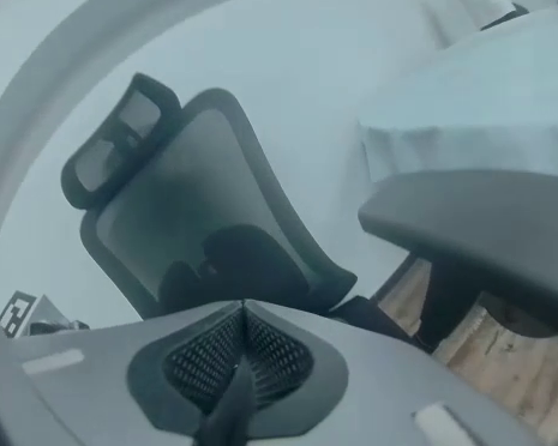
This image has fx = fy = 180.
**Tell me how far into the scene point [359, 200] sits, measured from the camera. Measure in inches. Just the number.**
25

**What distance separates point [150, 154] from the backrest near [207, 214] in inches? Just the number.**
8

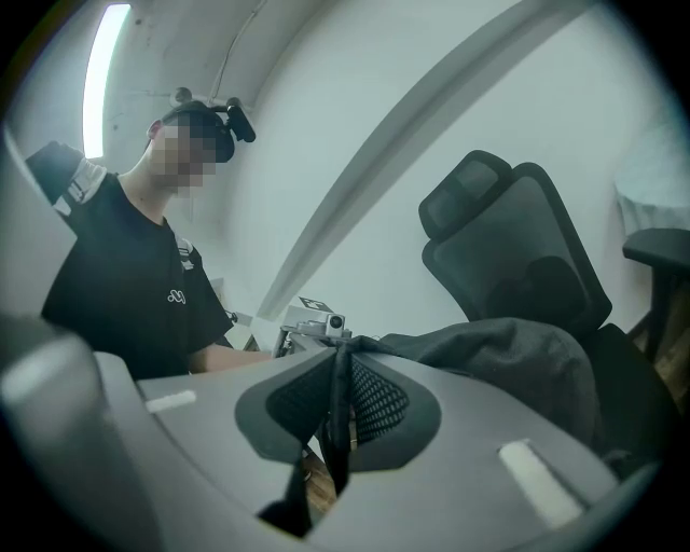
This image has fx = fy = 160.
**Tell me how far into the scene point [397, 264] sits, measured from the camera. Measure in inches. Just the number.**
30

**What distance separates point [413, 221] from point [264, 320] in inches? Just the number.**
77

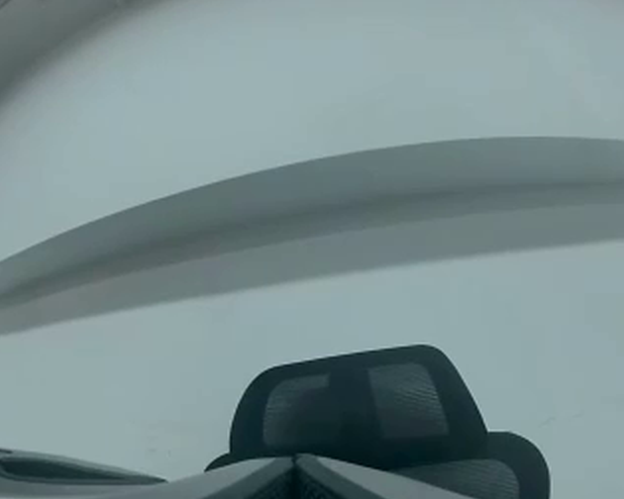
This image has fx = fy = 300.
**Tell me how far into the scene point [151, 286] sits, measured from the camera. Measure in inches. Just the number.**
26

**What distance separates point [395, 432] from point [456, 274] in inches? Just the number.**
14

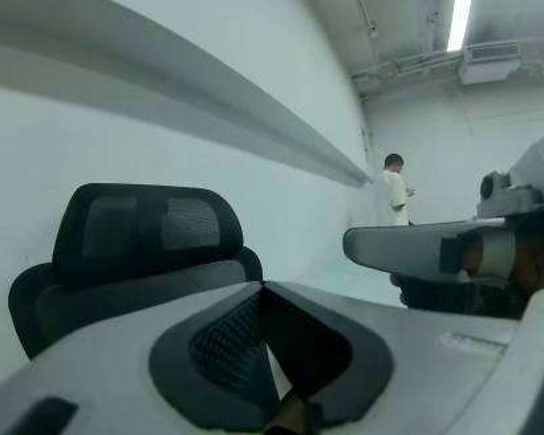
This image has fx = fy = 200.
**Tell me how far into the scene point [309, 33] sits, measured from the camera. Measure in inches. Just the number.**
45

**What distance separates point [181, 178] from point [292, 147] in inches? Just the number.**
30

